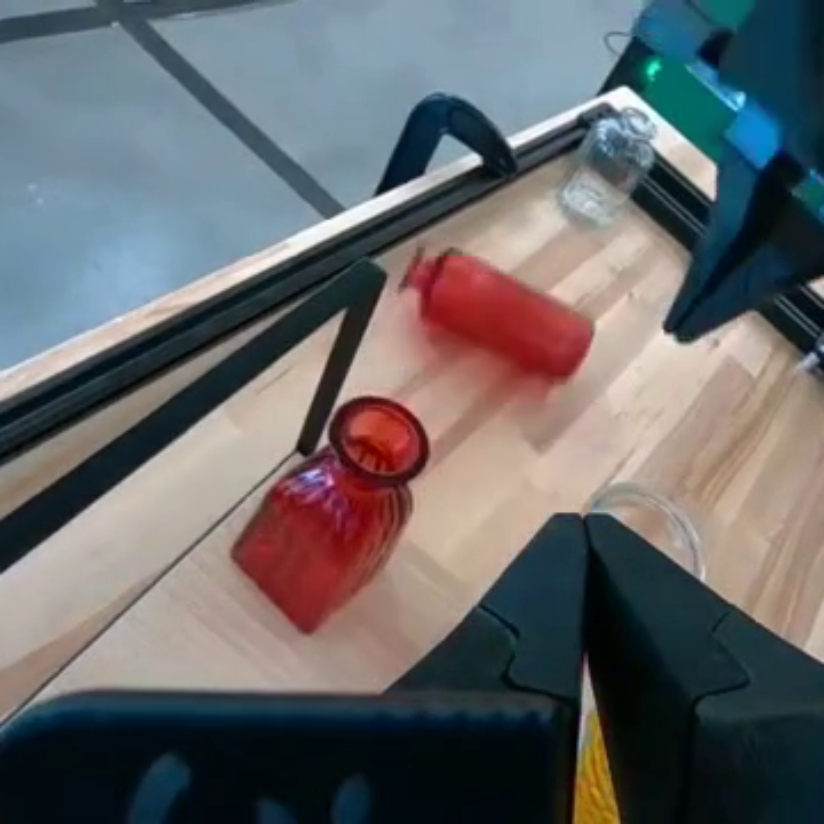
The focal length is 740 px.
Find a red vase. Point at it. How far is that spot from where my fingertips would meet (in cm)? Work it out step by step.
Where the fingertips would meet: at (590, 548), depth ~ 11.0 cm
Red vase: at (312, 550), depth ~ 29.7 cm
Ahead = object depth - fingertip depth = 29.7 - 11.0 = 18.7 cm
Right of the fingertips ~ -9.4 cm
Down from the fingertips ~ 3.4 cm
Straight-line distance = sqrt(ahead**2 + right**2 + down**2) = sqrt(18.7**2 + (-9.4)**2 + 3.4**2) = 21.2 cm
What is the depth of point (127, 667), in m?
0.287
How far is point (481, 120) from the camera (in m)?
0.609
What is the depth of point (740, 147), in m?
0.258
